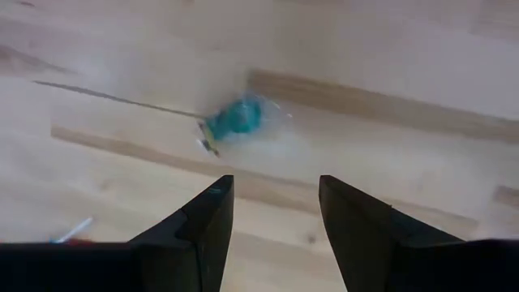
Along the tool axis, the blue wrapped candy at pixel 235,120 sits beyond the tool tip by 9 cm.
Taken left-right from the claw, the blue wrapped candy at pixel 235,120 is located 3 cm left.
